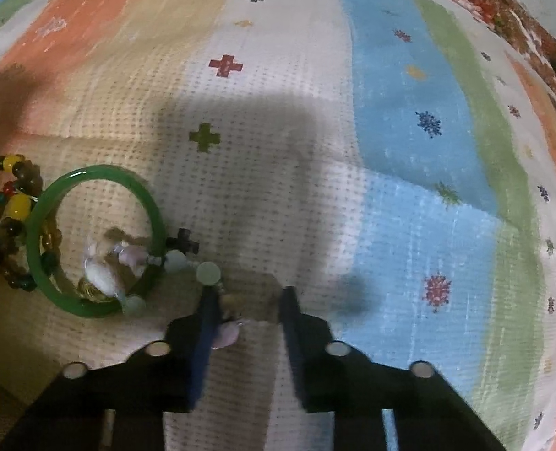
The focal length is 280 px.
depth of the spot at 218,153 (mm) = 135
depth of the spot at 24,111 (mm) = 121
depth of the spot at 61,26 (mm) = 147
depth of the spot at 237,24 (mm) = 171
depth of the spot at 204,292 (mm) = 109
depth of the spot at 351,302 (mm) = 126
